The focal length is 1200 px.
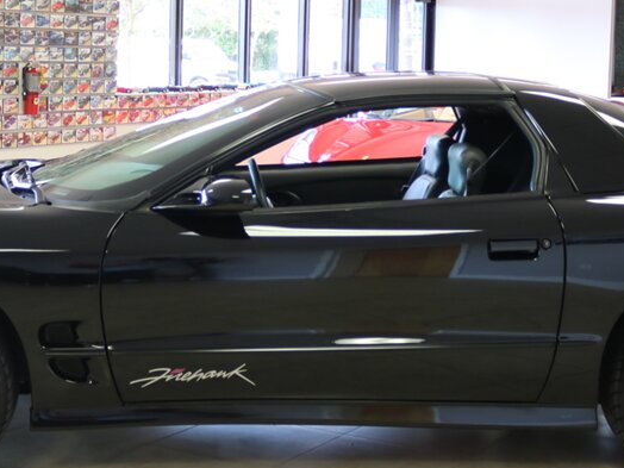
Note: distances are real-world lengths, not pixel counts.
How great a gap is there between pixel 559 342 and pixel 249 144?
1.06m

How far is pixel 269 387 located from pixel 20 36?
21.0ft

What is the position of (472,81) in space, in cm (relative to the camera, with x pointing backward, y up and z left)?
(-374, 48, -50)

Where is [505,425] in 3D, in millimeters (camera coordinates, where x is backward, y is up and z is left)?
(-3498, -551, -559)

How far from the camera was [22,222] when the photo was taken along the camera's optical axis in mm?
3409

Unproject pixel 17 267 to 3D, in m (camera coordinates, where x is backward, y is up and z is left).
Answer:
(-3.34, -0.09, 0.81)

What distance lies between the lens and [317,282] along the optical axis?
339cm

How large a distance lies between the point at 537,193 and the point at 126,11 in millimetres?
7667

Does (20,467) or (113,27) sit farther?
(113,27)

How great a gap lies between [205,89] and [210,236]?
830cm

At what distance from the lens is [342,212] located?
3446mm

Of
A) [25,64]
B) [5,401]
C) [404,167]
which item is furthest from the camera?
[25,64]

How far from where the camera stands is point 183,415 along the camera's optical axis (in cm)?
342

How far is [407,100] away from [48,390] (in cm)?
134

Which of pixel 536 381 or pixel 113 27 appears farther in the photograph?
pixel 113 27

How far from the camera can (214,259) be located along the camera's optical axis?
3362mm

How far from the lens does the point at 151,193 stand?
11.2 ft

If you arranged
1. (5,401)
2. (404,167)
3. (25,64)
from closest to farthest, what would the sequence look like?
(5,401) → (404,167) → (25,64)

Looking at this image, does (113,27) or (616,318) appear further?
(113,27)

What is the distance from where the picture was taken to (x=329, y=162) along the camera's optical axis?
4593 mm

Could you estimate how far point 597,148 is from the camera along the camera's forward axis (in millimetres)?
3594

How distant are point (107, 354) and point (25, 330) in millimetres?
235

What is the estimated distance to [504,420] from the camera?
11.5 ft
